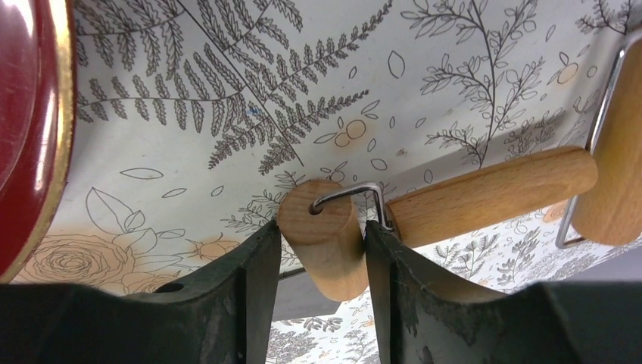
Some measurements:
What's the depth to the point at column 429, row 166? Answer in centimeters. Its depth is about 15.3 cm.
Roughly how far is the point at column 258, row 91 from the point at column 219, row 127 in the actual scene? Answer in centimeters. approx 1.7 cm
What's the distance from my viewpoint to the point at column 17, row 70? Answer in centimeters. The camera is 7.5 cm from the point at column 17, row 70.
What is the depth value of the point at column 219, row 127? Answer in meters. Looks like 0.105 m.
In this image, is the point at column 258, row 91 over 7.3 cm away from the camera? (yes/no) yes
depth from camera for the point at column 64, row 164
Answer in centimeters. The depth is 7.0 cm.
